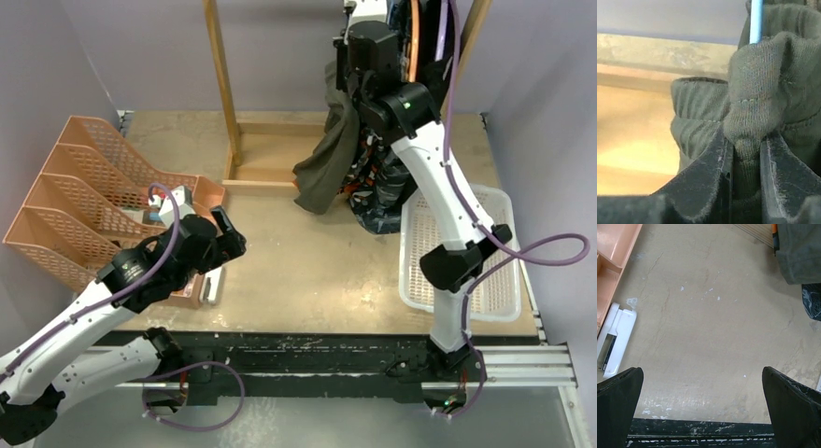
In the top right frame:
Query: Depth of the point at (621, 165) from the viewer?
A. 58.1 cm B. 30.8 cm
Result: A
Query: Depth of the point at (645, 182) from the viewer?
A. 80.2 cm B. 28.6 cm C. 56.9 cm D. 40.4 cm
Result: C
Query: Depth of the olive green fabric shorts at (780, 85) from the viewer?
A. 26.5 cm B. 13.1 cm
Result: B
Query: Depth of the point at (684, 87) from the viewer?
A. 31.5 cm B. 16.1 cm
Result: B
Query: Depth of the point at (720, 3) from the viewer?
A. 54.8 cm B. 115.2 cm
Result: A
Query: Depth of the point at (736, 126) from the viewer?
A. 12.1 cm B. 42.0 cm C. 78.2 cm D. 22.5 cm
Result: A
